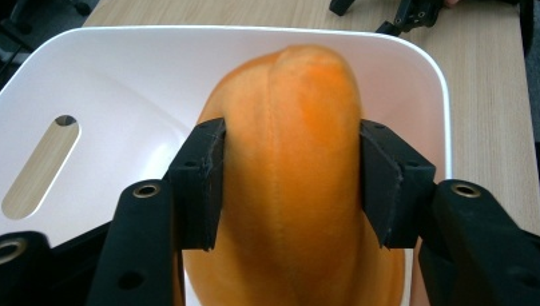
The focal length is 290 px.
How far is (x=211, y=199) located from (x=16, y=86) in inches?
7.16

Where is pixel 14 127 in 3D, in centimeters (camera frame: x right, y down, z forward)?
(-16.4, -1.6, 18.4)

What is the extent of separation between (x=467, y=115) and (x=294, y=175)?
25.8cm

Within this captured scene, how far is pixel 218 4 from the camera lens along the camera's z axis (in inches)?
16.55

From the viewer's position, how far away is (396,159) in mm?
80

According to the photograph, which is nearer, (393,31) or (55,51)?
(55,51)

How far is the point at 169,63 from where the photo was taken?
203 mm

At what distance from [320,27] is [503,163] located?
0.806 ft

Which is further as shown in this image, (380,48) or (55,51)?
(55,51)

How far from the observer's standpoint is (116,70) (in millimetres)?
219

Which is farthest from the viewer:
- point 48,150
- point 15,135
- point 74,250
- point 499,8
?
point 48,150

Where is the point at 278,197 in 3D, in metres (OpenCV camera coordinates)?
(0.003, 0.014, 0.091)

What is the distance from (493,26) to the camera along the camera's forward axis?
1.015ft

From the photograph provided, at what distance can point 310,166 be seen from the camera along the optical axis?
0.092 metres

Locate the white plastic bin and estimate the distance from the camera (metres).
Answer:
[120,78], 0.227 metres

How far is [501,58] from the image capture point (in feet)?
0.953

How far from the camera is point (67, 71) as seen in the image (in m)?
0.204

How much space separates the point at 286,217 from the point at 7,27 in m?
2.001
